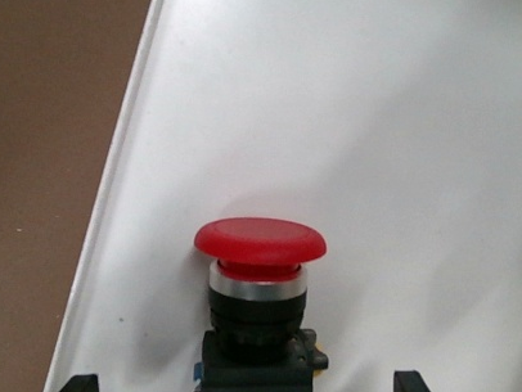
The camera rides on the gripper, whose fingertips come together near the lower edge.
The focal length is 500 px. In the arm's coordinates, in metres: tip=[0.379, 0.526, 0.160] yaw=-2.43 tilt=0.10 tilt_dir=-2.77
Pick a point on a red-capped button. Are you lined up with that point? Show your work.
Red-capped button: at (255, 359)
Spot straight below the gripper: (246, 380)
Offset right in the picture ≈ 0.001 m
Offset up in the picture ≈ 0.019 m
Picture right, in the arm's axes = (cos(yaw), sin(yaw)) = (cos(-2.43), sin(-2.43)) = (-0.757, -0.653)
Picture up, in the arm's axes = (-sin(yaw), cos(yaw)) = (0.653, -0.757)
Move = offset right * picture right + offset up * picture up = 0.001 * (-0.757, -0.653) + 0.019 * (0.653, -0.757) = (0.012, -0.015) m
New position = tip + move = (0.379, 0.526) + (0.012, -0.015) = (0.391, 0.511) m
Length of the move = sqrt(0.012^2 + (-0.015)^2) = 0.019 m
Lined up (within 0.02 m)? 0.019 < 0.02, so yes
